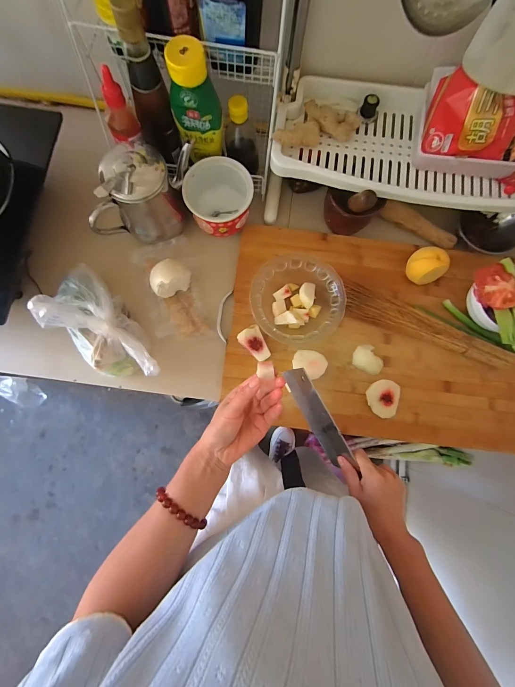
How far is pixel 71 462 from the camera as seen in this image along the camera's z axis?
1246mm

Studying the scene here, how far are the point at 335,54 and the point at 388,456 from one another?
108.6 cm

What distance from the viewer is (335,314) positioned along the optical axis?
508 millimetres

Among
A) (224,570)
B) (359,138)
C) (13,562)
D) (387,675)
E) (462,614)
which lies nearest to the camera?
(387,675)

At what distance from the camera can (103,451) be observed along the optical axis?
1.234 metres

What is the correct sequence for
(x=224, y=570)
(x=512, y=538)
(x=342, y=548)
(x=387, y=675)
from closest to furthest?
(x=387, y=675), (x=224, y=570), (x=342, y=548), (x=512, y=538)

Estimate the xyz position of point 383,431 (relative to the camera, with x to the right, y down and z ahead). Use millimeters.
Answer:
(229, 160, 530)

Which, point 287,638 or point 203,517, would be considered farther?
point 203,517

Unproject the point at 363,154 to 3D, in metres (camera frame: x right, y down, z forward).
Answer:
(0.189, -0.334, 0.515)

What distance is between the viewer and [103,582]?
282mm

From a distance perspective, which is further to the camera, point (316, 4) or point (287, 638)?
point (316, 4)

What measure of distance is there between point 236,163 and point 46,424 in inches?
52.64

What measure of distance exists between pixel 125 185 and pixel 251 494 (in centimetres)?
52.8

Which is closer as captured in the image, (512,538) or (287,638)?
(287,638)

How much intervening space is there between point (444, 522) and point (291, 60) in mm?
1145

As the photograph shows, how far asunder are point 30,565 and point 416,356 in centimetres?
161.4

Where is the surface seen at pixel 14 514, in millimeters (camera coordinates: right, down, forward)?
(-1009, 709, 1207)

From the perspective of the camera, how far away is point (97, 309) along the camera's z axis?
0.490 m

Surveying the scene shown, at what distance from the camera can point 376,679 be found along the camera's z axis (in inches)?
7.47

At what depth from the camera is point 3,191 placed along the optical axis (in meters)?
0.497

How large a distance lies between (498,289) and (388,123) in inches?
13.96

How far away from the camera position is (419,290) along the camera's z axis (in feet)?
1.911

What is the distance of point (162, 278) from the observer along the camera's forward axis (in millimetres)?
509
